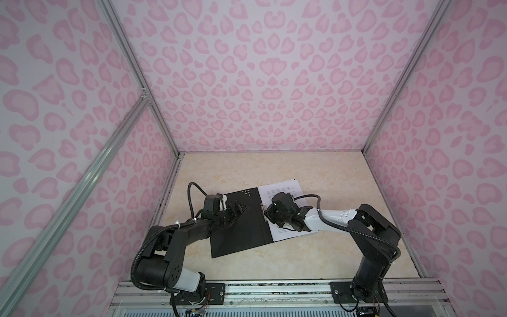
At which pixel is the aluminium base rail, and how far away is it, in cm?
(398, 292), 75.8 cm
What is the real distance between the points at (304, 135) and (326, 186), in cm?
32.5
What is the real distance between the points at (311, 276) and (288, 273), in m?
0.096
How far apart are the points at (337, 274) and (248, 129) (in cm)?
83.1
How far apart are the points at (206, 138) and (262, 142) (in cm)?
34.1
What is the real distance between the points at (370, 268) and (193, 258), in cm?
66.2
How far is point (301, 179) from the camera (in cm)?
110.0
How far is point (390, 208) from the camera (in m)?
1.036
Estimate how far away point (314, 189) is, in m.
1.068
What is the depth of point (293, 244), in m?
0.882
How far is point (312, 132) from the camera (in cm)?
116.9
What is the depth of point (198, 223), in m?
0.637
